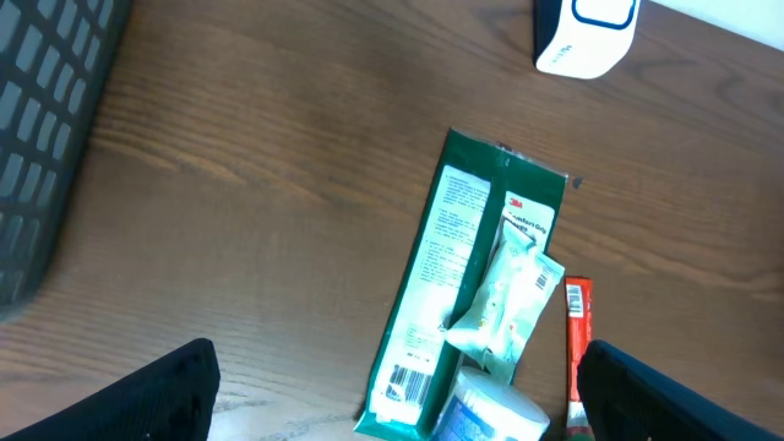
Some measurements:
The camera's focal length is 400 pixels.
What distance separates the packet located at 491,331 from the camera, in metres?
0.352

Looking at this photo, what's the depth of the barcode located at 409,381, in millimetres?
359

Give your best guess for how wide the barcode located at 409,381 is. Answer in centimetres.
3.5

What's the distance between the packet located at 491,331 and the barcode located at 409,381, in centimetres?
8.7

